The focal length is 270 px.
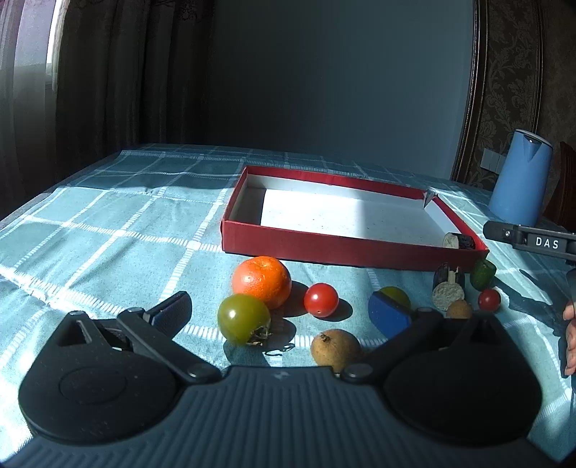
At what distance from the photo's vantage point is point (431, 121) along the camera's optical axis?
995 mm

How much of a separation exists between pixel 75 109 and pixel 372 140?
119.6 centimetres

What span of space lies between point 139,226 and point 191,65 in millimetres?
1103

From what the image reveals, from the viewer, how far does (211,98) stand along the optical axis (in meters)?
1.226

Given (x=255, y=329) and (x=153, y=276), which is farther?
(x=153, y=276)

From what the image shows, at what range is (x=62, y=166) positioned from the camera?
586mm

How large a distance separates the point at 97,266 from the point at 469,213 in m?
0.620

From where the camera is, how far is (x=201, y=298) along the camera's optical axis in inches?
7.82

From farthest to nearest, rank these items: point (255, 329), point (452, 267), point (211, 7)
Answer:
point (211, 7) → point (452, 267) → point (255, 329)

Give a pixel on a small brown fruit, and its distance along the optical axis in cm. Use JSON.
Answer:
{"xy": [459, 309], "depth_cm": 18.4}

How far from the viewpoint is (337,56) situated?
1.008m

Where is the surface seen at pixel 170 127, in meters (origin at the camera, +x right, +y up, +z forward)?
(-0.498, 0.458, 1.075)

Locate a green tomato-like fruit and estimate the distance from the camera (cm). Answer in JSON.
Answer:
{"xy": [243, 318], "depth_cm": 15.3}

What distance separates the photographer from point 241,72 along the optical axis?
113.9cm

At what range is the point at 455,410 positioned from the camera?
3.8 centimetres

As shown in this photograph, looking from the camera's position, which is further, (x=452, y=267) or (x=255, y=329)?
(x=452, y=267)

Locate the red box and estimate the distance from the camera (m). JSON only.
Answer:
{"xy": [324, 248], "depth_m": 0.247}

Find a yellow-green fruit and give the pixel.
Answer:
(396, 296)

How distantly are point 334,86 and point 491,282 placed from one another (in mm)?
1082

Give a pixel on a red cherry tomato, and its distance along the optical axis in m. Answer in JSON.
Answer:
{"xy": [321, 300], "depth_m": 0.189}

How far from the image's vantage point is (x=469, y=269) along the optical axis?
0.864 feet

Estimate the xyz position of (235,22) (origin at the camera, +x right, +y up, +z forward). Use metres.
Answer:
(-0.225, 1.026, 1.026)
